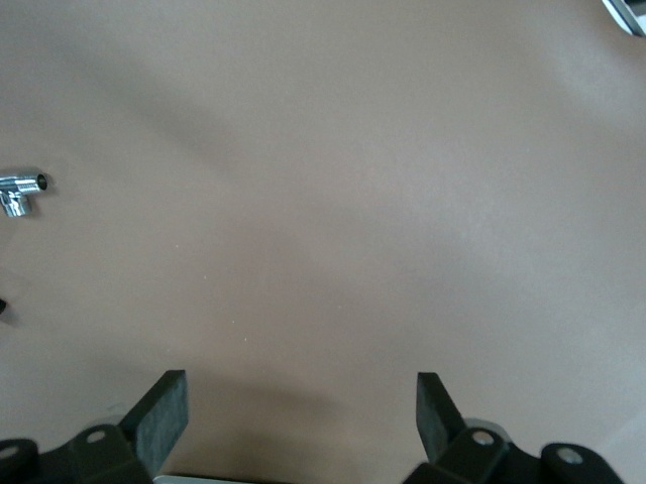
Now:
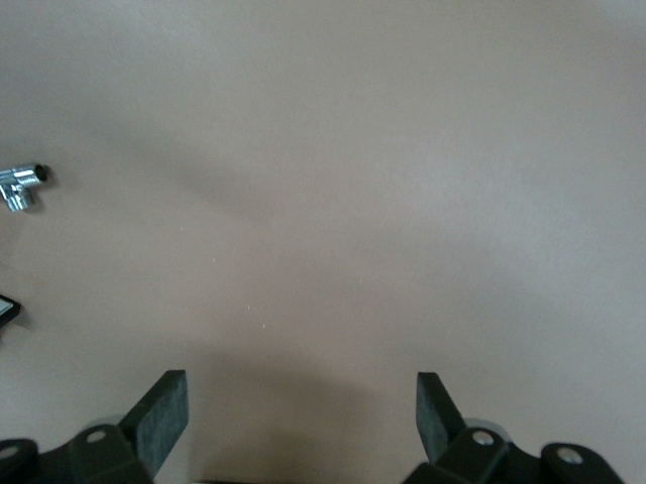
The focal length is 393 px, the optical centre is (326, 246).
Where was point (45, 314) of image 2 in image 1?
[32, 313]
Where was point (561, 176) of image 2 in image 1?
[526, 230]
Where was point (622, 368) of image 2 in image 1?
[554, 393]
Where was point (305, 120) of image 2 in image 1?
[306, 158]
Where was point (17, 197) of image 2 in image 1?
[16, 203]
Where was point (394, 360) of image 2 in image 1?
[361, 376]
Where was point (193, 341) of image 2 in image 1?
[177, 347]
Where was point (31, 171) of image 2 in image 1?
[33, 180]
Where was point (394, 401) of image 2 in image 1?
[357, 411]
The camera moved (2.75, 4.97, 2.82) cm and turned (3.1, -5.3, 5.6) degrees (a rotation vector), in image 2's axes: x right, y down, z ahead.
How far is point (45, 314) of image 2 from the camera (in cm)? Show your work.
Match in image 1: (32, 313)
Lens distortion: small
With the camera's turn undone = (32, 313) rotated by (-3.1, 5.3, -5.6) degrees = (90, 356)
Parallax in x = 90 − 45 = 45 px
Pixels from centre = 90 − 326 = -236 px
Depth = (focal length × move right − pixels from centre × move ahead) ÷ parallax = (393 × 2.75 − (-236) × 2.82) ÷ 45 = (1080.75 − (-665.52)) ÷ 45 = 1746.27 ÷ 45 = 38.8 cm
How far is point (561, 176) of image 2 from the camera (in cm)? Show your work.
Match in image 1: (526, 230)
Lens distortion: small
With the camera's turn undone = (526, 230) rotated by (-3.1, 5.3, -5.6) degrees = (572, 229)
Parallax in y = 229 − 176 = 53 px
Pixels from centre = 229 − 246 = -17 px
Depth = (focal length × move down − pixels from centre × move ahead) ÷ parallax = (393 × 4.97 − (-17) × 2.82) ÷ 53 = (1953.21 − (-47.94)) ÷ 53 = 2001.15 ÷ 53 = 37.8 cm
